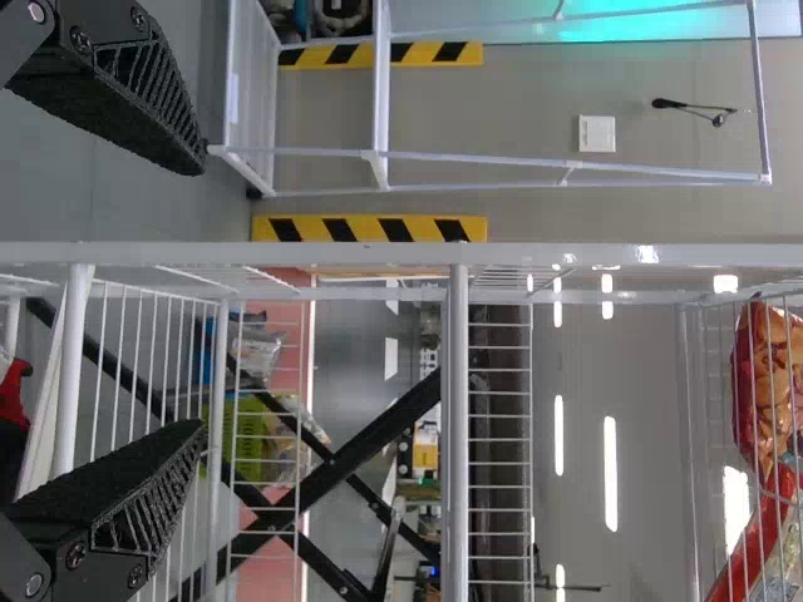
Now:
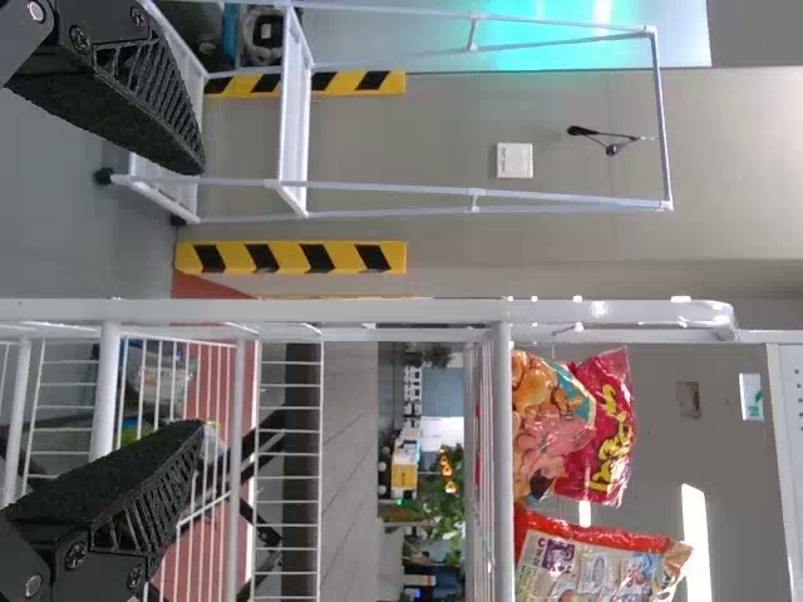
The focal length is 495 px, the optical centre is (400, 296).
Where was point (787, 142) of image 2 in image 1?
out of view
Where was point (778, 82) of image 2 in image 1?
out of view
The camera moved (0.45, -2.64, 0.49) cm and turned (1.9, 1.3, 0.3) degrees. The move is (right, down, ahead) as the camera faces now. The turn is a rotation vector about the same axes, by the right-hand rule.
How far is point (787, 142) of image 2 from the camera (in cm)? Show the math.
Same point in image 1: out of view, so can't triangulate
Depth by eye ≈ 163.3 cm
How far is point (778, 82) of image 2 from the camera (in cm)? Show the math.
Same point in image 1: out of view, so can't triangulate
Depth by eye ≈ 166.9 cm
